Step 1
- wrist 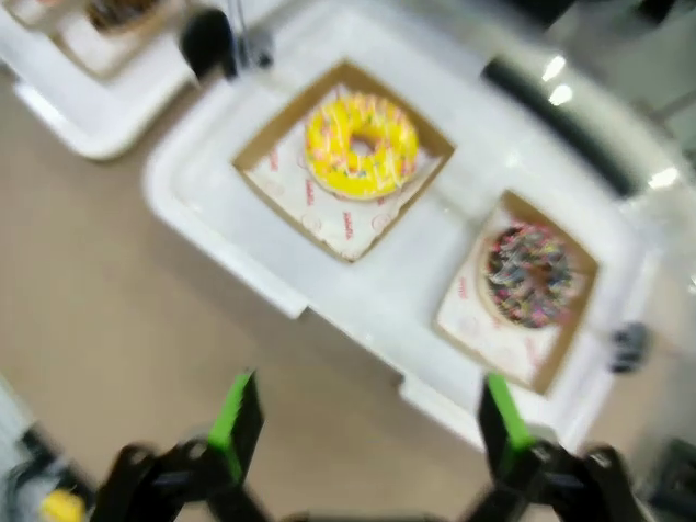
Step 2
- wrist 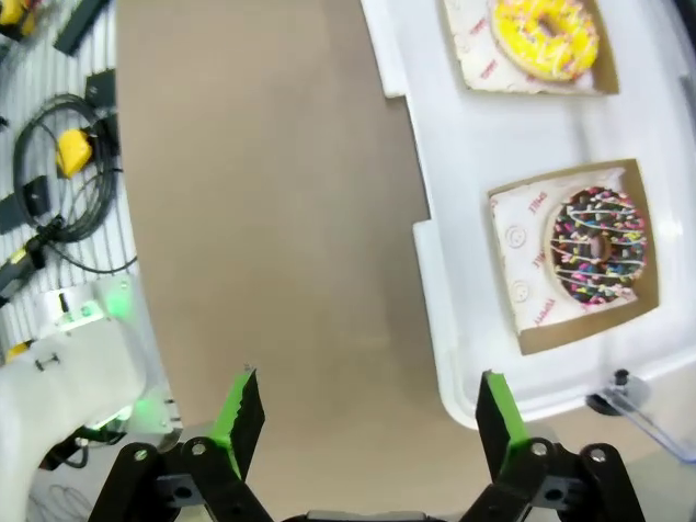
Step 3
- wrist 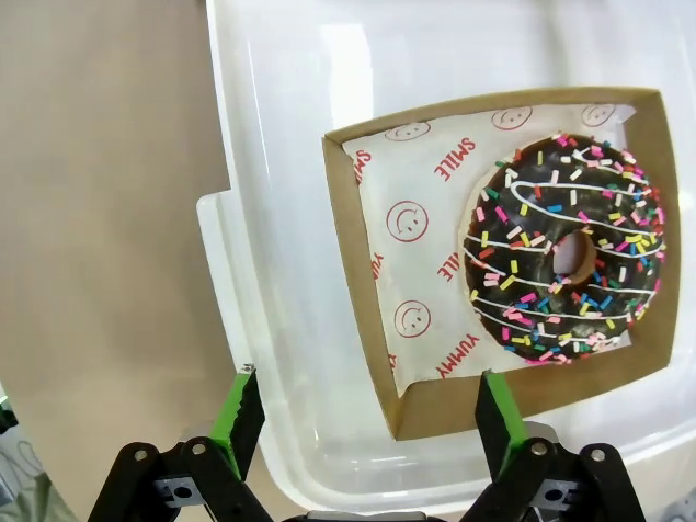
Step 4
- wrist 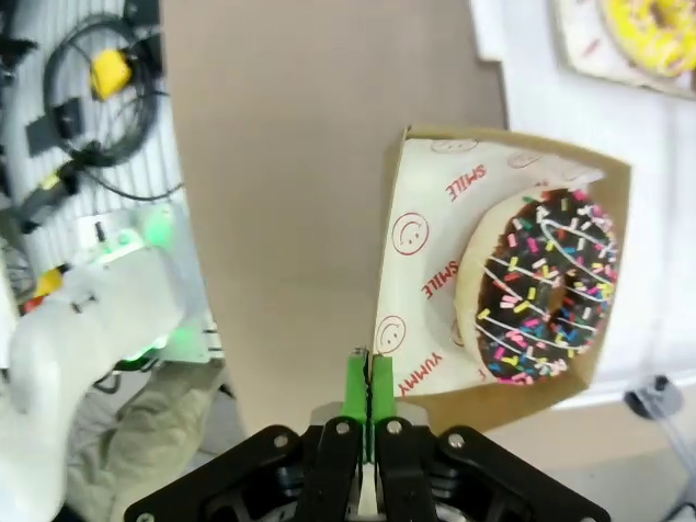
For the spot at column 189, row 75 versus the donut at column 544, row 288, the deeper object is the spot at column 189, row 75.
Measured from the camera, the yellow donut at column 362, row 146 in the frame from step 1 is 12.9 inches away.
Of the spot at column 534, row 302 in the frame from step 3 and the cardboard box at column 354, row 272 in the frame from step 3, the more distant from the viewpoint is the cardboard box at column 354, row 272 in the frame from step 3.
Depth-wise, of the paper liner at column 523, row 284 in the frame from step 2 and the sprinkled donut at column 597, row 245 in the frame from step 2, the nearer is the sprinkled donut.
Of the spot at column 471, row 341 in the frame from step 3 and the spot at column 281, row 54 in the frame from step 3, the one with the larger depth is the spot at column 471, row 341 in the frame from step 3.
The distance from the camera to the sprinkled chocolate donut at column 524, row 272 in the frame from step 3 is 5.3 inches.
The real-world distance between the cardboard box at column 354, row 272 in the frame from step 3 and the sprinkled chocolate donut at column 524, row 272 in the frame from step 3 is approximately 2.6 inches.
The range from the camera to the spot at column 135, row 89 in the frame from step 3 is 6.8 inches.
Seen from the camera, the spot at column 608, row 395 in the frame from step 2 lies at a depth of 10.7 inches.
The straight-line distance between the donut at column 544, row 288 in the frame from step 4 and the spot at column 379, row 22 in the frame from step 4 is 8.8 inches.
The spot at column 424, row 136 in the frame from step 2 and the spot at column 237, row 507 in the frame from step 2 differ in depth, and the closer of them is the spot at column 237, row 507 in the frame from step 2.
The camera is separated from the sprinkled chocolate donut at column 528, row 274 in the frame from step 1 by 12.3 inches.
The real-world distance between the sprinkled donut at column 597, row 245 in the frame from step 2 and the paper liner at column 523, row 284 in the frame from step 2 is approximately 2.8 inches.
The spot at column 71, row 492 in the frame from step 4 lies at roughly 24.2 inches from the camera.
